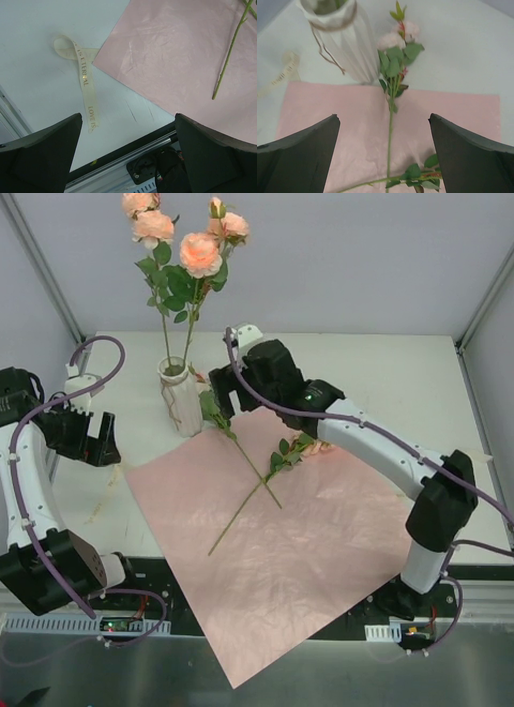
**Question:** What lateral offset do the fingertips have to make up to be aligned with the stem @ (389, 136) in inches? Tell me briefly.
**Answer:** Maybe 0.4 inches right.

**Question:** How far is it, along the gripper's heading, from the fingertips to the stem @ (389, 136) in inches? Answer in a sentence.
**Answer:** That'd be 3.2 inches.

